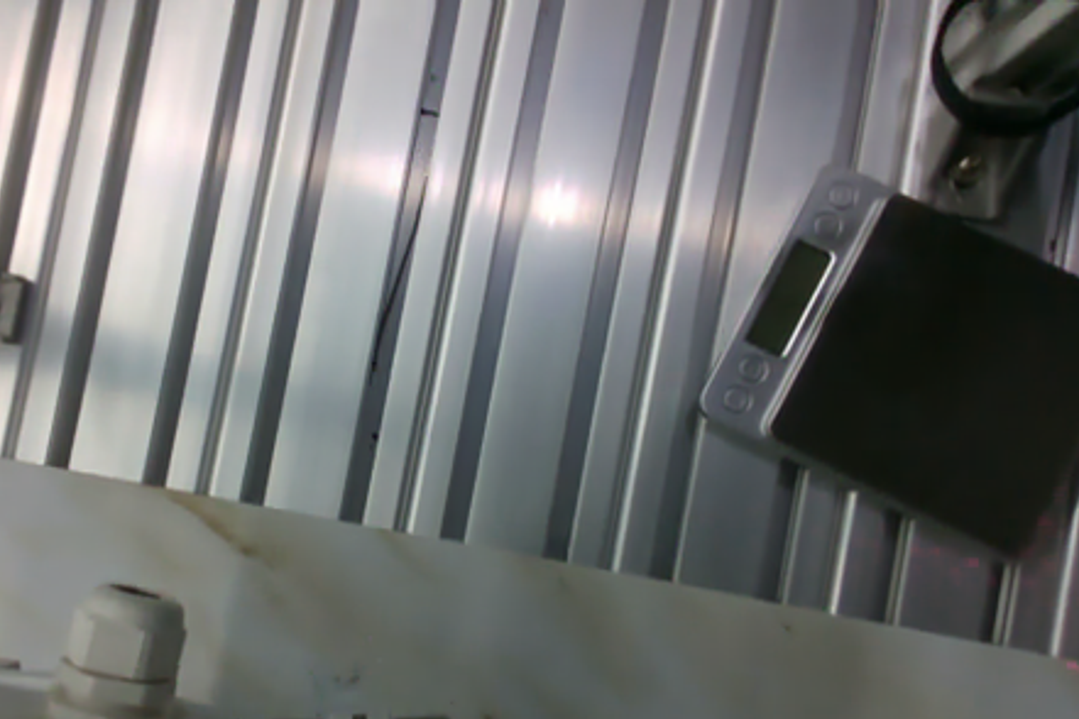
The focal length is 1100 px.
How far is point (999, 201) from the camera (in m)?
0.412
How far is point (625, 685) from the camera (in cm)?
41.7
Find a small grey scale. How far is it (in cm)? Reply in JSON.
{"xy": [926, 368], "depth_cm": 40.2}
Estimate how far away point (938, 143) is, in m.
0.417
